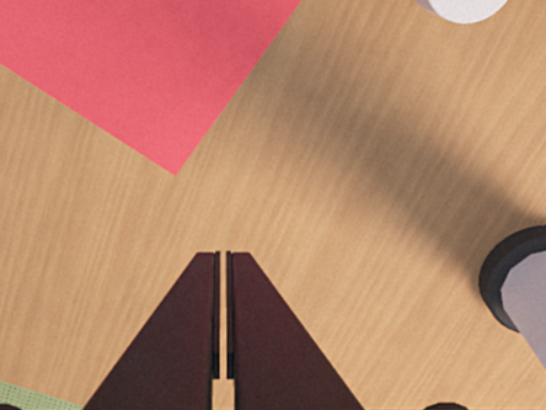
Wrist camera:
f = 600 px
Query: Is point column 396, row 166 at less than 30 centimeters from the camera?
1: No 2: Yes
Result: 1
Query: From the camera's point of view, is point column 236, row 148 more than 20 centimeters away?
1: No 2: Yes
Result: 2
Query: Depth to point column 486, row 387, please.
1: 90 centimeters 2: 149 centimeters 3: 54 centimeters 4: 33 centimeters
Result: 3
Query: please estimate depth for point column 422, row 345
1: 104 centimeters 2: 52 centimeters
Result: 2
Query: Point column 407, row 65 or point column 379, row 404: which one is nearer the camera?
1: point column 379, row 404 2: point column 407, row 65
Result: 2
